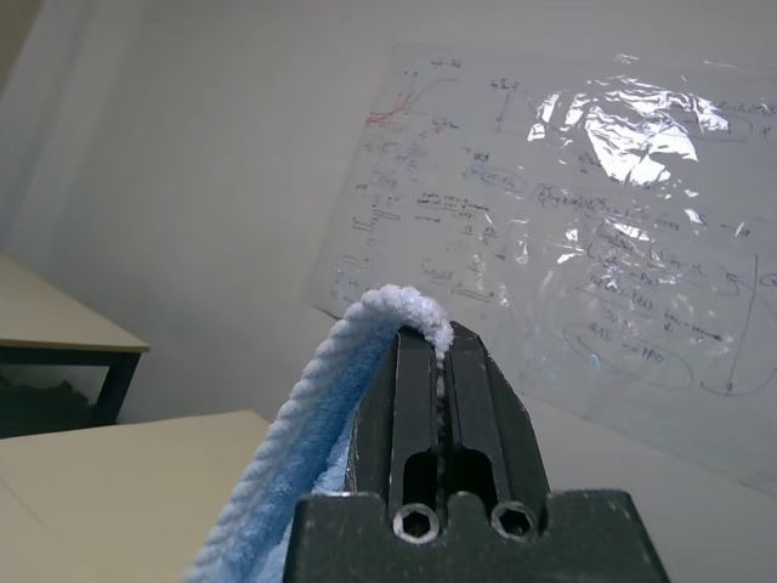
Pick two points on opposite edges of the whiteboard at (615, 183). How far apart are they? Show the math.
Real span ≈ 79.6 cm
Opposite edges: (538, 397), (658, 67)
Span in pixels = √((658 - 538)² + (397 - 67)²) = 351 px
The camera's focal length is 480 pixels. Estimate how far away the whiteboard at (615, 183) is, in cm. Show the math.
Distance = focal length · real span / span in pixels = 480 · 79.6 / 351 = 108.9 cm
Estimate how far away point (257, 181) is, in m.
1.500
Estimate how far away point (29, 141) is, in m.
1.873
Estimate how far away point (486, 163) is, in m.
1.204
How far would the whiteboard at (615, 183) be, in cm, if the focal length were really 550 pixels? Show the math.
Distance = focal length · real span / span in pixels = 550 · 79.6 / 351 = 124.7 cm
